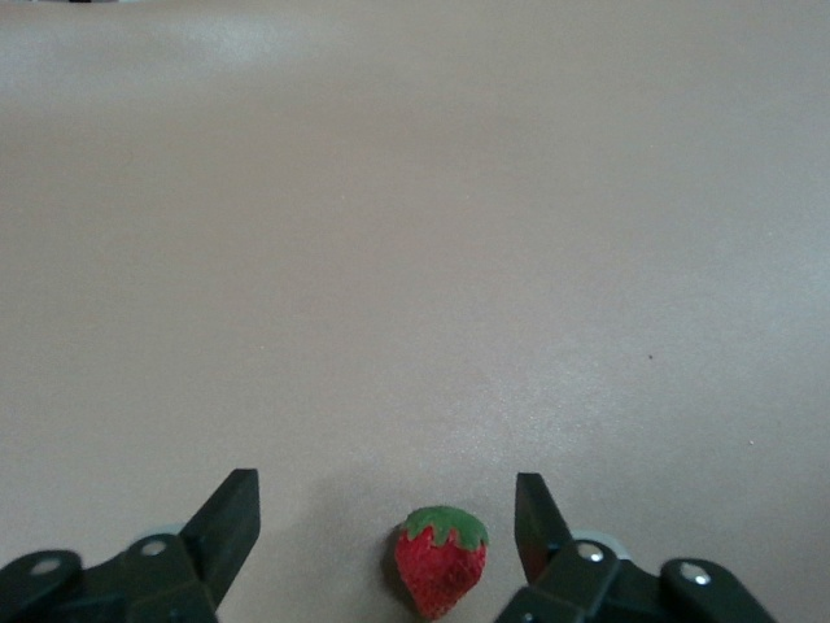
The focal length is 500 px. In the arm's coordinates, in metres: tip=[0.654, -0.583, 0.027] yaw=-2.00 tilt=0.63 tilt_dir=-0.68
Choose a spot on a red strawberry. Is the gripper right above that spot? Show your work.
Red strawberry: at (442, 541)
Where the gripper would land: (379, 519)
Error right in the image ≈ 0.018 m
Error up in the image ≈ -0.010 m
Image right, in the arm's axes = (cos(yaw), sin(yaw)) = (cos(-2.00), sin(-2.00)) = (-0.416, -0.909)
Image up, in the arm's axes = (-sin(yaw), cos(yaw)) = (0.909, -0.416)
Move = error right · image right + error up · image up = 0.018 · (-0.416, -0.909) + (-0.010) · (0.909, -0.416) = (-0.017, -0.012) m
Target = tip + move = (0.654, -0.583) + (-0.017, -0.012) = (0.637, -0.595) m
Distance to move = √((-0.017)² + (-0.012)²) = 0.021 m
Lined up (within 0.02 m)? 0.021 ≥ 0.02, so no
